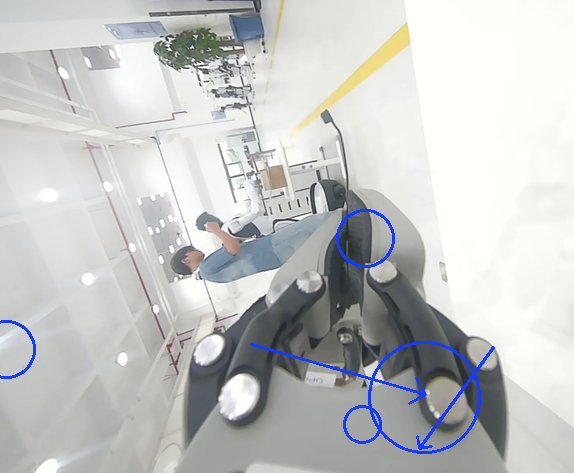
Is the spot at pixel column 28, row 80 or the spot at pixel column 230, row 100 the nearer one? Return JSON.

{"result": "spot at pixel column 28, row 80"}

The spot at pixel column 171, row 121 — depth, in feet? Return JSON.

{"result_ft": 21.6}

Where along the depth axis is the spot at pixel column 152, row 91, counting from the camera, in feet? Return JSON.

{"result_ft": 20.8}

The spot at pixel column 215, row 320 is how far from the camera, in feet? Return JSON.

{"result_ft": 23.4}

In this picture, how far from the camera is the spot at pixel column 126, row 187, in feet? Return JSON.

{"result_ft": 22.8}

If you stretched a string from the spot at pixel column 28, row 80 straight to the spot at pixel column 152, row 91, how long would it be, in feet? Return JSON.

{"result_ft": 6.1}

